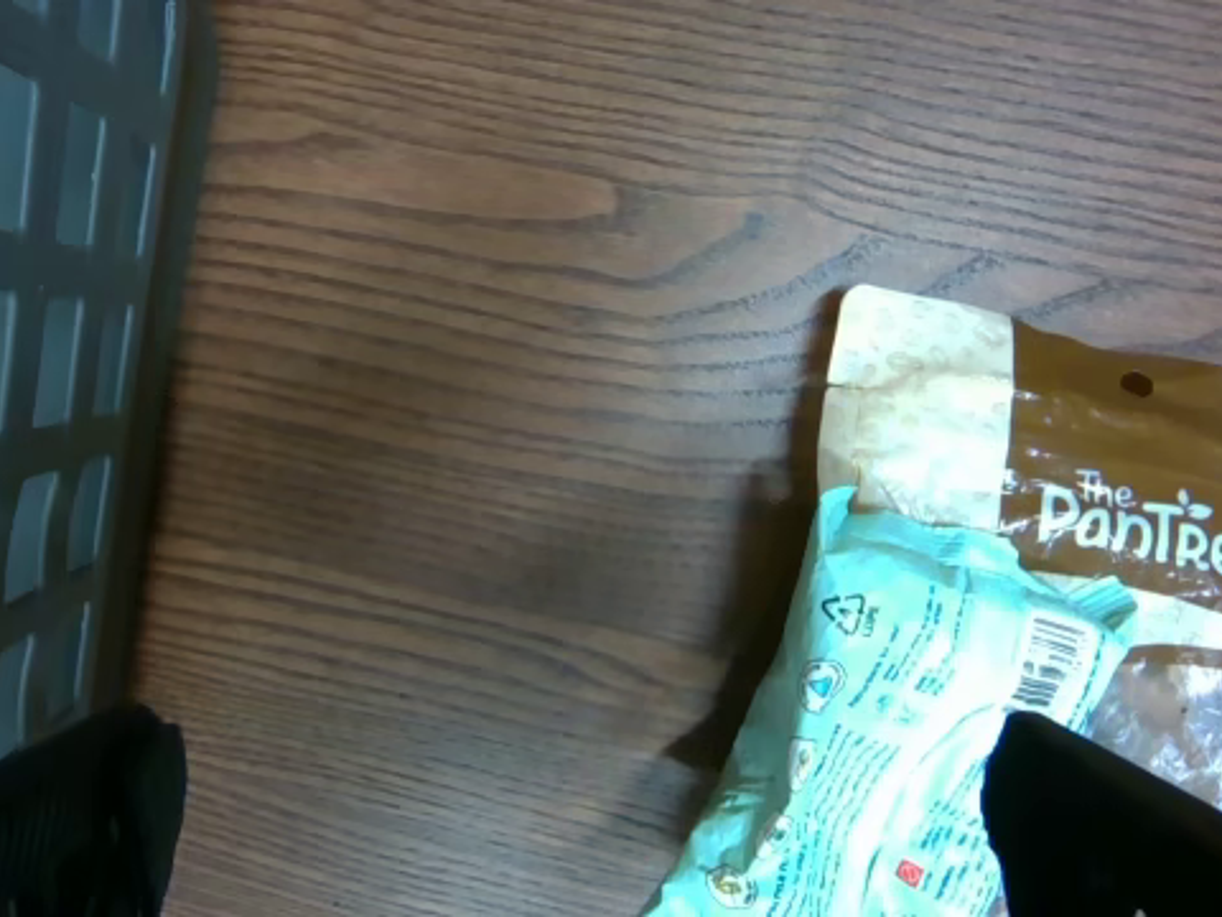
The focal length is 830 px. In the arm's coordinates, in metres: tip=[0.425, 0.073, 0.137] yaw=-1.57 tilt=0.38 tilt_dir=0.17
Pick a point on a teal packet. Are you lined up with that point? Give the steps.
Teal packet: pixel (938, 645)
Going straight down, the gripper lands at: (596, 537)
Error right in the image ~ 0.076 m
Error up in the image ~ -0.013 m
Image right, in the arm's axes = (cos(yaw), sin(yaw)) = (cos(-1.57), sin(-1.57)) = (0.001, -1.000)
Image up, in the arm's axes = (-sin(yaw), cos(yaw)) = (1.000, 0.001)
Move = error right * image right + error up * image up = 0.076 * (0.001, -1.000) + (-0.013) * (1.000, 0.001) = (-0.013, -0.076) m
New position = tip + move = (0.425, 0.073) + (-0.013, -0.076) = (0.412, -0.003) m
Distance to move = sqrt((-0.013)**2 + (-0.076)**2) = 0.077 m
Lined up (within 0.02 m)? 0.077 >= 0.02, so no
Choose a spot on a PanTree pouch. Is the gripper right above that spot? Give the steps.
PanTree pouch: pixel (1164, 472)
Going straight down, the gripper lands at: (596, 537)
Error right in the image ~ 0.136 m
Error up in the image ~ 0.024 m
Image right, in the arm's axes = (cos(yaw), sin(yaw)) = (cos(-1.57), sin(-1.57)) = (0.001, -1.000)
Image up, in the arm's axes = (-sin(yaw), cos(yaw)) = (1.000, 0.001)
Move = error right * image right + error up * image up = 0.136 * (0.001, -1.000) + 0.024 * (1.000, 0.001) = (0.024, -0.136) m
New position = tip + move = (0.425, 0.073) + (0.024, -0.136) = (0.449, -0.063) m
Distance to move = sqrt(0.024**2 + (-0.136)**2) = 0.138 m
Lined up (within 0.02 m)? 0.138 >= 0.02, so no
